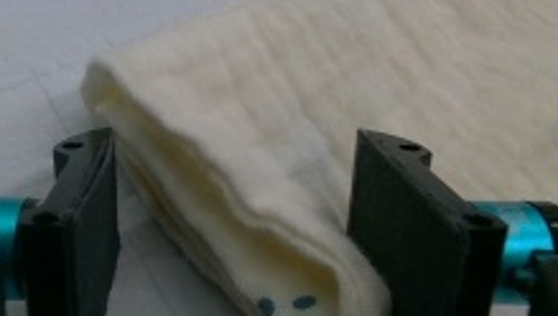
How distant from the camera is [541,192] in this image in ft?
0.41

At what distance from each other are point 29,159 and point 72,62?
0.090ft

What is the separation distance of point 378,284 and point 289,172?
22 mm

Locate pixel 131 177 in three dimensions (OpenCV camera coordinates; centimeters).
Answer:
(-2.6, 0.3, 9.4)

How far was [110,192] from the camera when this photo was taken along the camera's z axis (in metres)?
0.08

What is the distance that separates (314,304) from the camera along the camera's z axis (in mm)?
84

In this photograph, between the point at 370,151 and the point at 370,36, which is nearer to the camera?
the point at 370,151

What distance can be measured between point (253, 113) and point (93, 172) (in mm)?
30

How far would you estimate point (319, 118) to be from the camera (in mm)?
102

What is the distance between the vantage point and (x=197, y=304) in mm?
105

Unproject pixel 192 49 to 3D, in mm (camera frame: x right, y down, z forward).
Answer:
(-15, -19, 94)

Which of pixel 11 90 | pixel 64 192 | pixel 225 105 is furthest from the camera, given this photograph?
pixel 11 90

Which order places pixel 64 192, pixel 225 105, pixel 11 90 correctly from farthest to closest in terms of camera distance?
pixel 11 90, pixel 225 105, pixel 64 192

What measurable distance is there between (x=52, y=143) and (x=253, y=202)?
0.05 metres

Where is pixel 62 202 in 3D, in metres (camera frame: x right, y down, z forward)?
(-0.028, 0.006, 0.069)

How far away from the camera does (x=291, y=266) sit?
0.09 meters

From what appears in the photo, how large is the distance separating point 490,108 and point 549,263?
57 millimetres

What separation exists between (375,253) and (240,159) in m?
0.03

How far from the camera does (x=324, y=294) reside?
0.278ft

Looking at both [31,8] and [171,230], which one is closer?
[171,230]

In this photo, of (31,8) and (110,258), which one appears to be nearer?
(110,258)

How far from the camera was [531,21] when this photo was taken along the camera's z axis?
15.1 centimetres

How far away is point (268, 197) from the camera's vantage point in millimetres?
86
